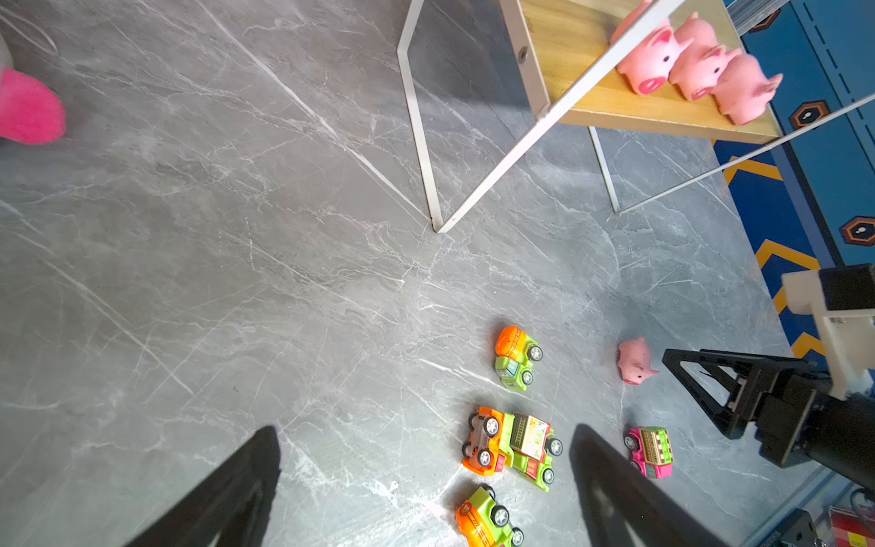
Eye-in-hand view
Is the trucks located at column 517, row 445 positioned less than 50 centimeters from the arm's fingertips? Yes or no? Yes
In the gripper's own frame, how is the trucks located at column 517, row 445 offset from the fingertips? Right 7.6 centimeters, down 15.6 centimeters and forward 10.8 centimeters
